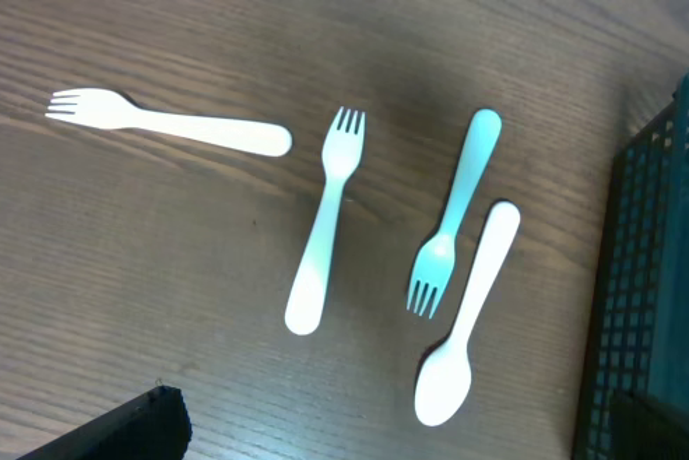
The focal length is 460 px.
What would it take, sideways and vertically, for the arm to point at the white fork at 90,106? Answer in centimetres. -> Roughly 20.1 centimetres to the left and 2.8 centimetres up.
Determine the lateral and vertical displacement of the end effector required to align it with the white utensil handle at 255,137 in the gripper frame. Answer in centimetres. -> 9.4 centimetres to the left and 0.6 centimetres up.
left or right of the jaws: the white spoon at 443,378 -> Confirmed: right.
Determine the axial distance between the fingertips and the white utensil handle at 255,137. Answer in centimetres. -> Close to 24.0 centimetres.
Quick check: fingertips to the white spoon at 443,378, along the approach axis, how far? Answer in centimetres. -> Close to 15.7 centimetres.
Tell me how far into the scene the white fork at 90,106 sits, measured from the camera. Answer in centimetres. -> The white fork at 90,106 sits about 29.8 centimetres away.
